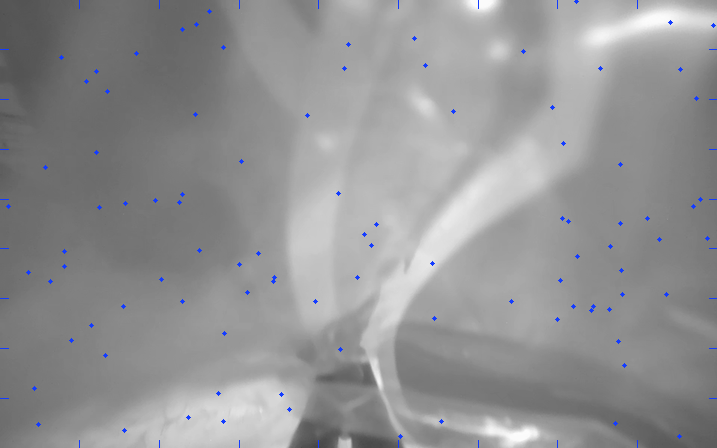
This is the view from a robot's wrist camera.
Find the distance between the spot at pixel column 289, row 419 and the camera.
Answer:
approximately 0.109 m
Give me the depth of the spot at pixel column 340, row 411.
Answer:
approximately 0.064 m
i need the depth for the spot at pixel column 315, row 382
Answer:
approximately 0.074 m
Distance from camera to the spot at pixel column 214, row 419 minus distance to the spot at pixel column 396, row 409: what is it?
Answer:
approximately -0.029 m
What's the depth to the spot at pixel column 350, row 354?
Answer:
approximately 0.117 m
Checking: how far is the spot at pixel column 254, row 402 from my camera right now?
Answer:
approximately 0.110 m
